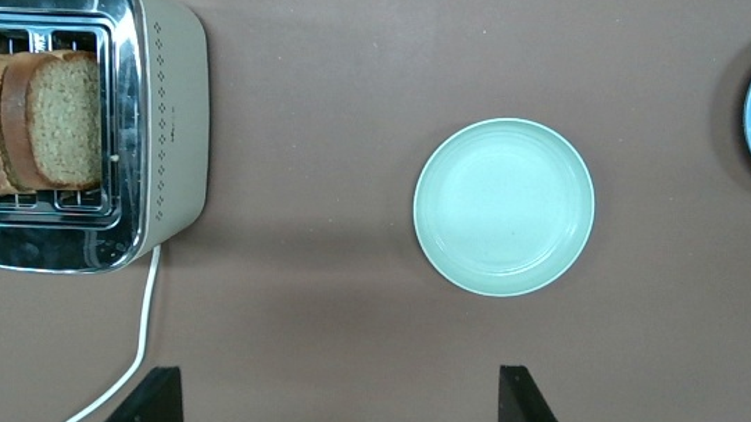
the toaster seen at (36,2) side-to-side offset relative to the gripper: Left 25 cm
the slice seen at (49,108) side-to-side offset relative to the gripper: Left 23 cm
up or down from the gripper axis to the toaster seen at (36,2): Up
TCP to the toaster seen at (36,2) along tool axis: 25 cm
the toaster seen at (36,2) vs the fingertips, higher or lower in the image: Higher
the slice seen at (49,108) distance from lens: 39 cm
